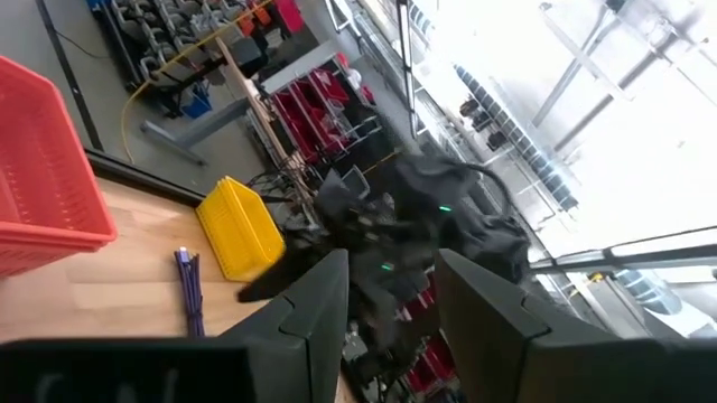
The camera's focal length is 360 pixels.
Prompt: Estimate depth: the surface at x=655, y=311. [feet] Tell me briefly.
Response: The scene depth at the surface at x=655, y=311 is 10.1 feet.

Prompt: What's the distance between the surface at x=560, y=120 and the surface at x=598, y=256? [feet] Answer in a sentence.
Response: The distance of the surface at x=560, y=120 from the surface at x=598, y=256 is about 5.0 feet.

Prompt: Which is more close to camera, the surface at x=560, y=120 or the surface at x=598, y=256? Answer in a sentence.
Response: Between the surface at x=560, y=120 and the surface at x=598, y=256, the one more in the foreground is the surface at x=598, y=256.

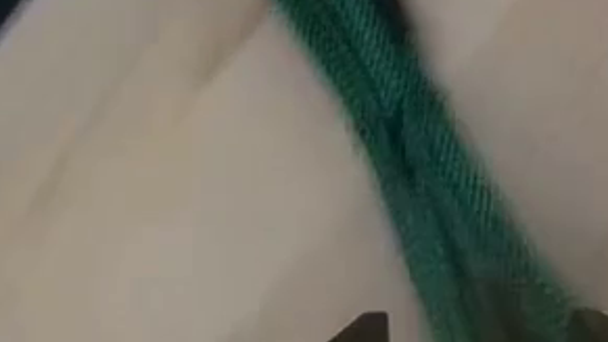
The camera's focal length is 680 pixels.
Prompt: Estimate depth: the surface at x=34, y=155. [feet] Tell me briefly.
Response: The scene depth at the surface at x=34, y=155 is 0.6 feet.

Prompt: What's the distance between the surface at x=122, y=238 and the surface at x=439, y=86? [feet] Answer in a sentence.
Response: The distance of the surface at x=122, y=238 from the surface at x=439, y=86 is about 0.3 feet.

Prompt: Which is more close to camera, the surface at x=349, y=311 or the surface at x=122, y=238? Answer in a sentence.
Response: Between the surface at x=349, y=311 and the surface at x=122, y=238, the one more in the foreground is the surface at x=349, y=311.

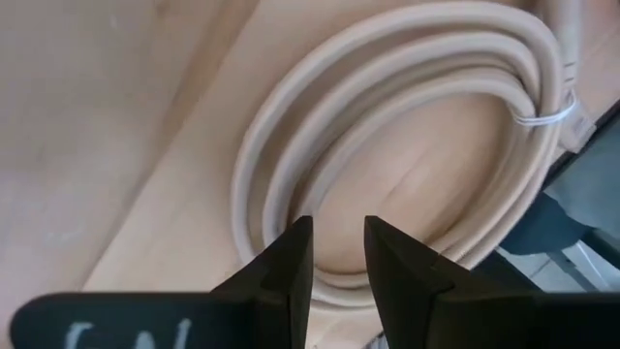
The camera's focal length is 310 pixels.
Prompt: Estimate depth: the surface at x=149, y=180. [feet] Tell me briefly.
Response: The scene depth at the surface at x=149, y=180 is 0.3 feet.

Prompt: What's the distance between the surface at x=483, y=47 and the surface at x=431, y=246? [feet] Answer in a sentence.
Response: The distance of the surface at x=483, y=47 from the surface at x=431, y=246 is about 0.3 feet.

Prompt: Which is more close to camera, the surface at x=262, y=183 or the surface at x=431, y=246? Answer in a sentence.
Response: Between the surface at x=262, y=183 and the surface at x=431, y=246, the one more in the foreground is the surface at x=262, y=183.

